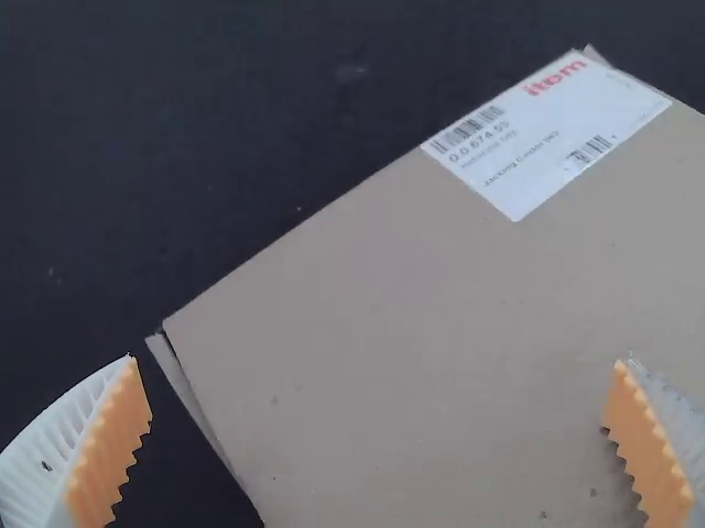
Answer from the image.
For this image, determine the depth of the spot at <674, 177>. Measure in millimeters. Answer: 168 millimeters
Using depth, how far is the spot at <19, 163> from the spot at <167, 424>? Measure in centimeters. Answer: 18.1 centimeters
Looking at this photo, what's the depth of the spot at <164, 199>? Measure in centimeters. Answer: 27.5 centimeters
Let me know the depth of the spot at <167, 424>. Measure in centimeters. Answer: 24.2 centimeters
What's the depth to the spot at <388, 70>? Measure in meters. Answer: 0.291 meters
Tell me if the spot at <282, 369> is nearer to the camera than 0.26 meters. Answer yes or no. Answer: Yes
